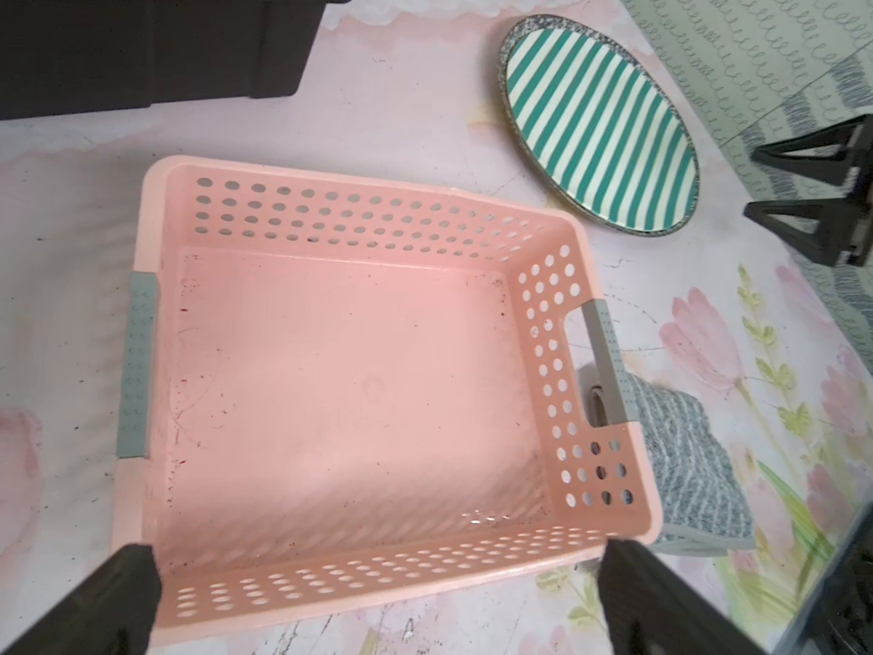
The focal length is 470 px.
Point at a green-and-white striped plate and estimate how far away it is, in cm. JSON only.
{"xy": [594, 120], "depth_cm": 52.2}
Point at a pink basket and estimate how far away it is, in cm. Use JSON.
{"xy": [362, 452], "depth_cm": 31.3}
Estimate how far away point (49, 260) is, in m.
0.287
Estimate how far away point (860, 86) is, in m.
0.566
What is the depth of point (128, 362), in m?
0.208
